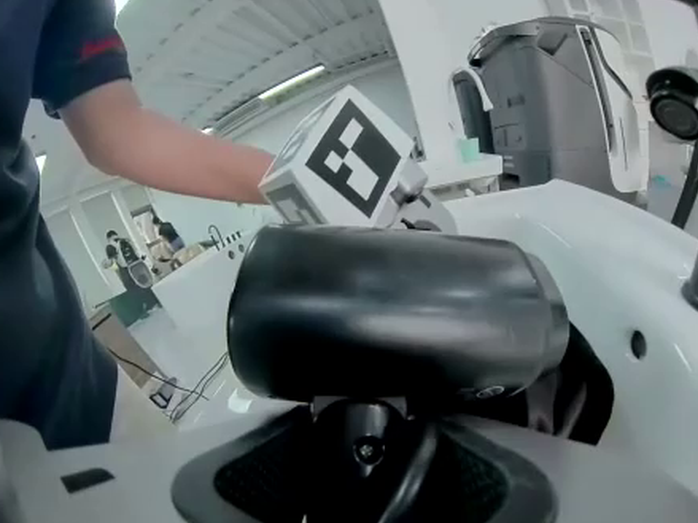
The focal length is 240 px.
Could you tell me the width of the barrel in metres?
0.065 m.

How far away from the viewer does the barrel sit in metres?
0.080 m.

